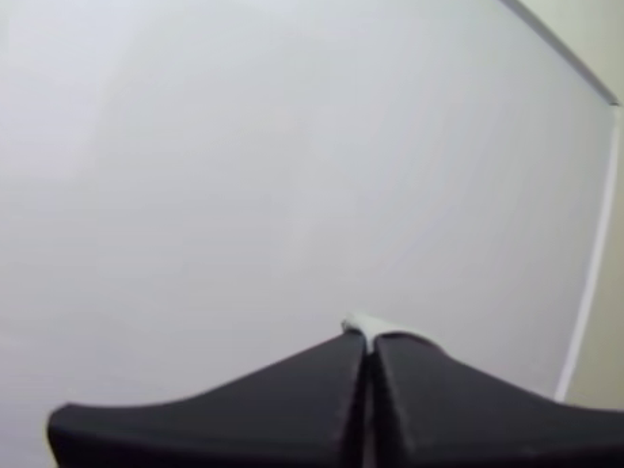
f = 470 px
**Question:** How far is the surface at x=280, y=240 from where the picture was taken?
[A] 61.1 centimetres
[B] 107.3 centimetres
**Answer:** [A]

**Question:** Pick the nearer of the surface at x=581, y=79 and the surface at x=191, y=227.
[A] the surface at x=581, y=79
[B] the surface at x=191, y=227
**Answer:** [B]

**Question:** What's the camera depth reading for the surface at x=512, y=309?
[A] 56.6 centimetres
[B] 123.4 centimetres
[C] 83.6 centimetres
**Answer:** [C]

